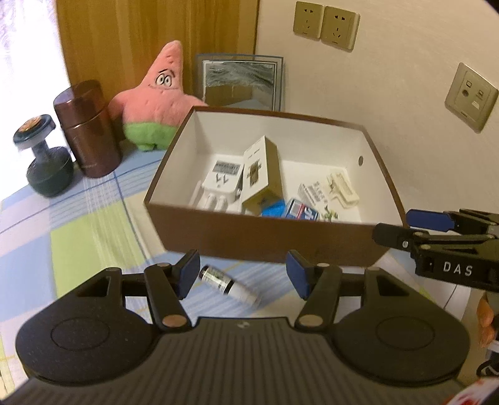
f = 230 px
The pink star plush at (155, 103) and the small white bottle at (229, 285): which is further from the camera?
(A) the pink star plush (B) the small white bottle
(A) the pink star plush
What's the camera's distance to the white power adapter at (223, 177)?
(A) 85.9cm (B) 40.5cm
(B) 40.5cm
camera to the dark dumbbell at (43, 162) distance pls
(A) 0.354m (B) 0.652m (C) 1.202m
(A) 0.354m
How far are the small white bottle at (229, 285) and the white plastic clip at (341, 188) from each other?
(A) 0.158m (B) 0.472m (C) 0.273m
(C) 0.273m
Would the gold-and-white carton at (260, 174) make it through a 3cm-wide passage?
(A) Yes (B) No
(B) No
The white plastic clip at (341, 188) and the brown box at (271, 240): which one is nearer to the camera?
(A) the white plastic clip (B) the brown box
(B) the brown box
